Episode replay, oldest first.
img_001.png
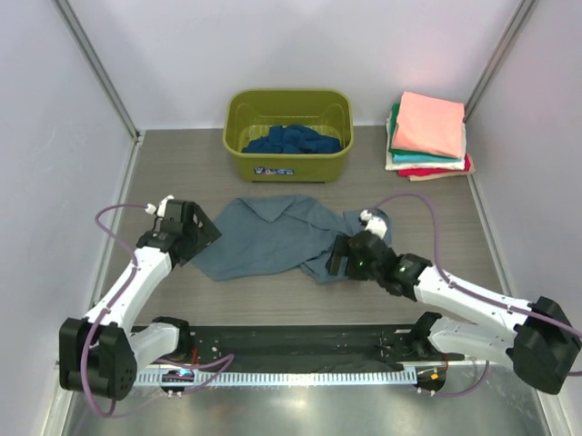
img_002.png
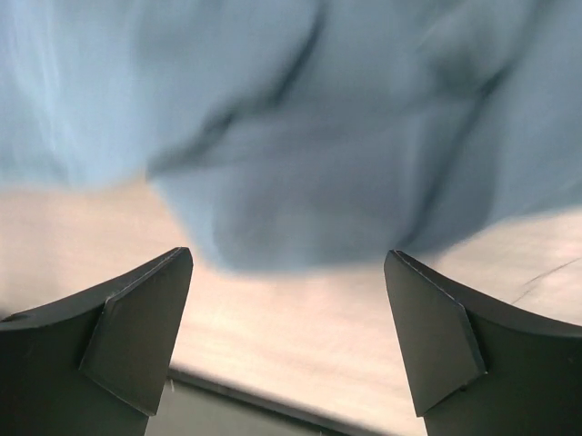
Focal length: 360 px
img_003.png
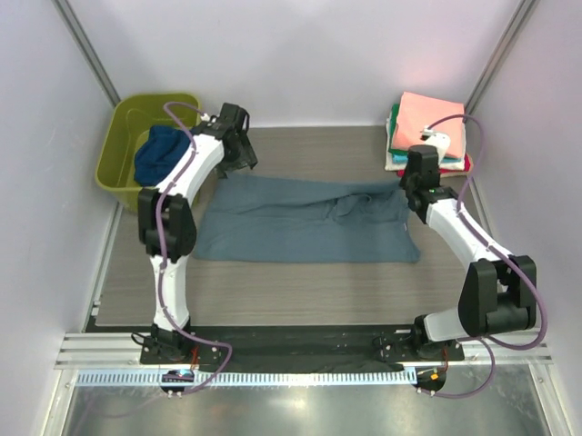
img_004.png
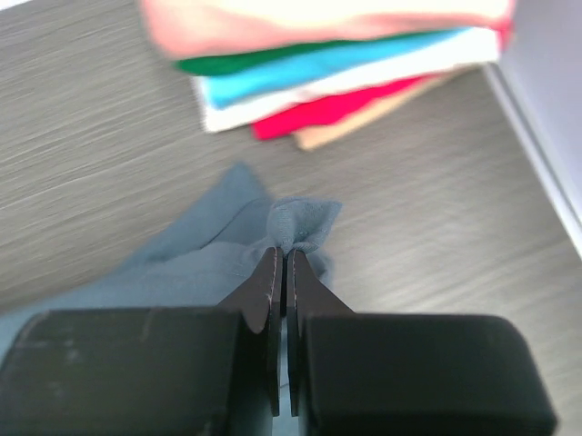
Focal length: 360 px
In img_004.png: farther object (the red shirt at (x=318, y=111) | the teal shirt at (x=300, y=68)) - The red shirt
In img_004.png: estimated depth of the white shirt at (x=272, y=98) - 27.8 cm
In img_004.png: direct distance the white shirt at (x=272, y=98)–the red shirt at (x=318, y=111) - 4.0 cm
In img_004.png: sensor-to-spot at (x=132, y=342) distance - 3.3 cm
